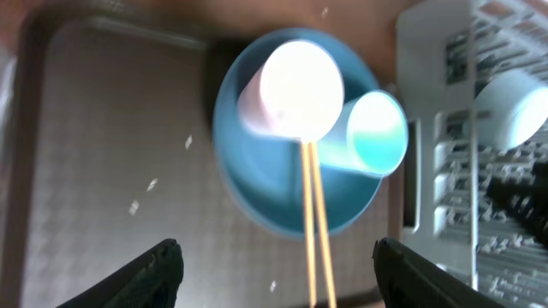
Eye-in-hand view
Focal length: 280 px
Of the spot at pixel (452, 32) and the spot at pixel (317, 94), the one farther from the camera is the spot at pixel (452, 32).
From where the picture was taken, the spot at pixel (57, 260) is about 214 mm away.
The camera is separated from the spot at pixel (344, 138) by 253 mm.
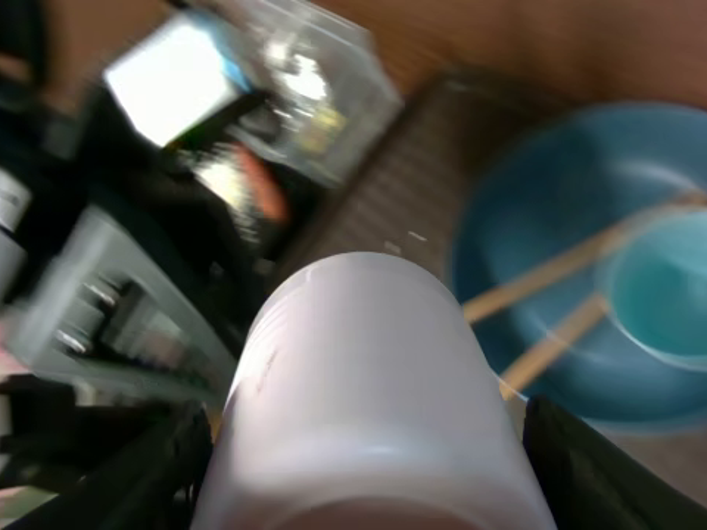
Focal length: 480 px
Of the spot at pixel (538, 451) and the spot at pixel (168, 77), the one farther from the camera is the spot at pixel (168, 77).
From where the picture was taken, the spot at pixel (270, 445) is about 72 mm away.
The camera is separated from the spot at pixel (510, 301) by 350 mm.
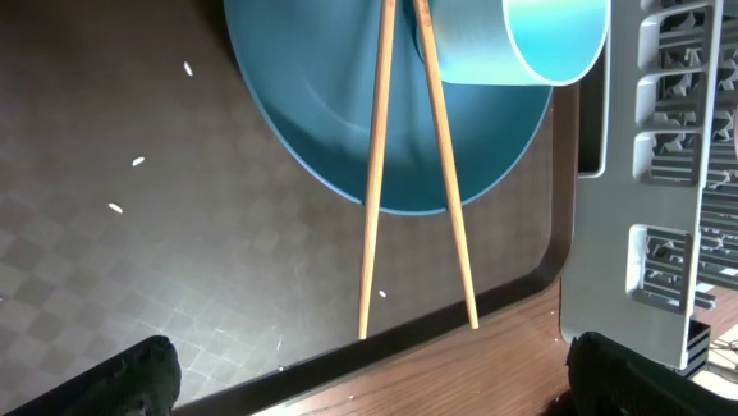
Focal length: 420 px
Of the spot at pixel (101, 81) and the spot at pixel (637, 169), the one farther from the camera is the spot at pixel (637, 169).
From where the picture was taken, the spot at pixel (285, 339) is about 249 mm away.
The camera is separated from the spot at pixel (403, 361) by 303 mm.
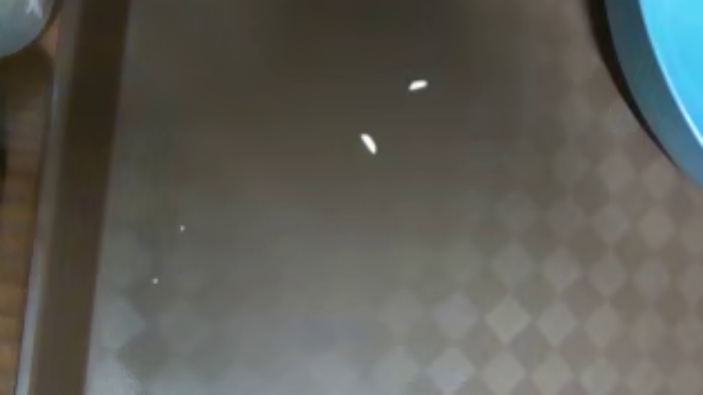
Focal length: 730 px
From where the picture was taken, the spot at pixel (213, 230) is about 214 mm away.
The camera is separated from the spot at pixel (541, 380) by 227 mm.
